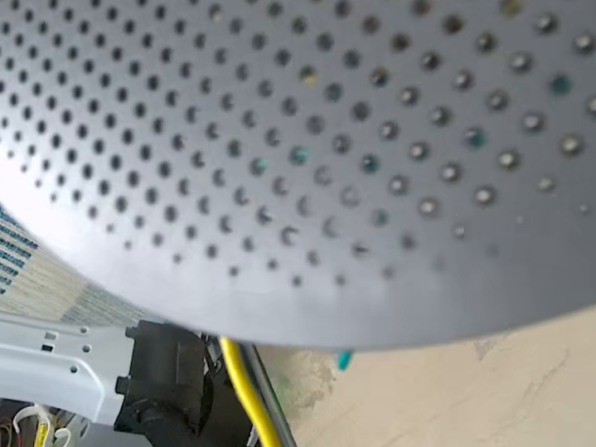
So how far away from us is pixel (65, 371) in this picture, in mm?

Approximately 440 millimetres.

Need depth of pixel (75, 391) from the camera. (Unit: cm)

About 44.2 centimetres from the camera.

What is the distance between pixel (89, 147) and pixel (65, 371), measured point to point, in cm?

The distance is about 40.9 centimetres.

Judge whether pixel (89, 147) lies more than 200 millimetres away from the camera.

nope

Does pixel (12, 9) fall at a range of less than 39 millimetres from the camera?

nope

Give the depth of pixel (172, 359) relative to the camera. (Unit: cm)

Looks like 48.0 centimetres.

